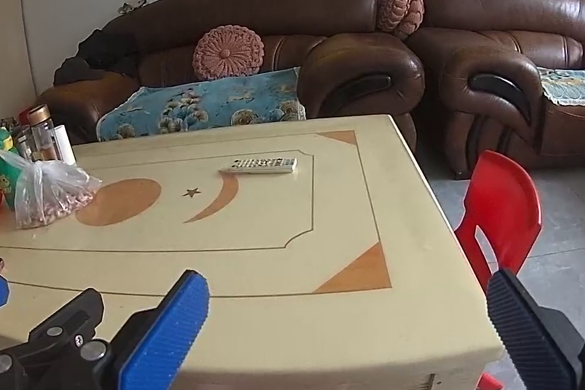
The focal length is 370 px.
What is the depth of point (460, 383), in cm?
40.7
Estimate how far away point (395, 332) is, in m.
0.393
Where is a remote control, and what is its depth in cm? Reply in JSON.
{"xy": [241, 165], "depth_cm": 76.9}
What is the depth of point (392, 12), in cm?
186.3
